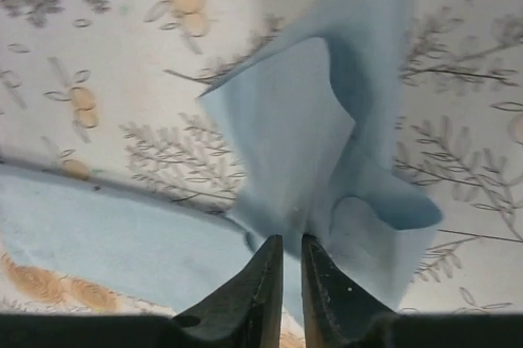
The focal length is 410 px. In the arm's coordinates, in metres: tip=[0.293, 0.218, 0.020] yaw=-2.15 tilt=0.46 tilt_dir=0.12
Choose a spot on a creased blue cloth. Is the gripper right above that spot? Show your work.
Creased blue cloth: pixel (307, 111)
Spot straight below the gripper: (293, 240)
Offset right in the picture ≈ 0.005 m
Offset up in the picture ≈ 0.050 m
Picture right, in the arm's axes = (cos(yaw), sin(yaw)) = (cos(-2.15), sin(-2.15)) = (-0.547, -0.837)
Picture up, in the arm's axes = (-sin(yaw), cos(yaw)) = (0.837, -0.547)
Move = offset right * picture right + offset up * picture up = 0.005 * (-0.547, -0.837) + 0.050 * (0.837, -0.547) = (0.039, -0.032) m
New position = tip + move = (0.293, 0.218) + (0.039, -0.032) = (0.332, 0.186) m
Length of the move = sqrt(0.039^2 + (-0.032)^2) = 0.050 m
Lined up (within 0.02 m)? 0.050 >= 0.02, so no
